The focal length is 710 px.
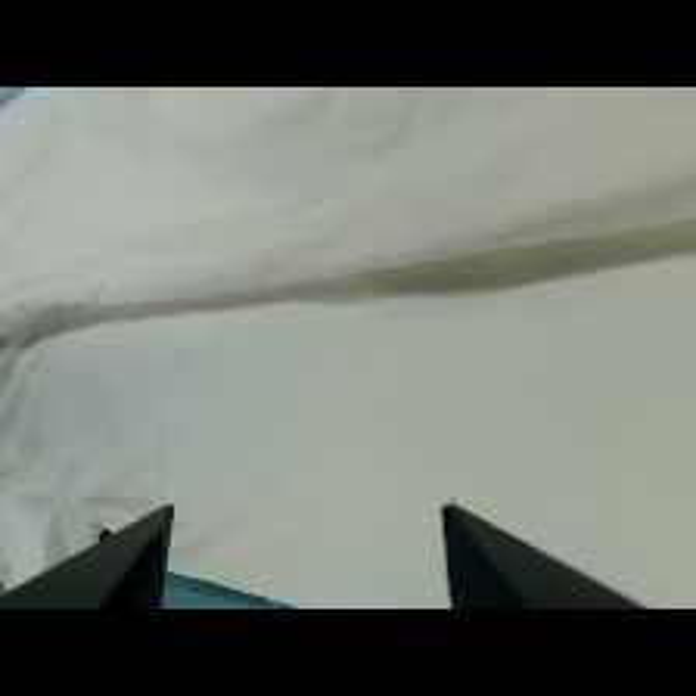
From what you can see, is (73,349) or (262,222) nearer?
(262,222)

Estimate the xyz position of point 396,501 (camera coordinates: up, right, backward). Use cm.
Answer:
(-5.1, 4.2, -32.0)

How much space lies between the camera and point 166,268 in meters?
0.416

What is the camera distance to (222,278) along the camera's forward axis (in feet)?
1.261

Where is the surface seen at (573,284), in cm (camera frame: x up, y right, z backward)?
(3.7, 9.8, -25.8)

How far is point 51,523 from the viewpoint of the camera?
1.753ft

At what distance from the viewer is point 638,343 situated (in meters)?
0.244

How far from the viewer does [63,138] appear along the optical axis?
469 millimetres

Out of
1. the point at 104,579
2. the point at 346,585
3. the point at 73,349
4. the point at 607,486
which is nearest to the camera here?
the point at 104,579

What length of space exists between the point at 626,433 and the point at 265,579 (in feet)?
0.683

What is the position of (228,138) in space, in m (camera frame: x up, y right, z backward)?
(0.129, -0.038, -0.369)

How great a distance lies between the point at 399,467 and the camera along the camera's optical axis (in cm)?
31.7

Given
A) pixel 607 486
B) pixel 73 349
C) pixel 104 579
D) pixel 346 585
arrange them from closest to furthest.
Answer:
pixel 104 579 → pixel 607 486 → pixel 346 585 → pixel 73 349

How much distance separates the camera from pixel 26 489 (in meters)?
0.556

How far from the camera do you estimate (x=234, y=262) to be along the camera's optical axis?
0.377 metres

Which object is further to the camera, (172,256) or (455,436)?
(172,256)

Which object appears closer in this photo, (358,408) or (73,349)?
(358,408)

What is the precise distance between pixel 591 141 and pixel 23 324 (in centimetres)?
41.7

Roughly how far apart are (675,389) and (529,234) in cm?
7.6

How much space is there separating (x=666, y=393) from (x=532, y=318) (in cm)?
5.3

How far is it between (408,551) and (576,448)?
93 millimetres

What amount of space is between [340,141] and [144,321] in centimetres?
17.5

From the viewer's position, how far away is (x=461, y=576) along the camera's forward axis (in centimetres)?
18.2
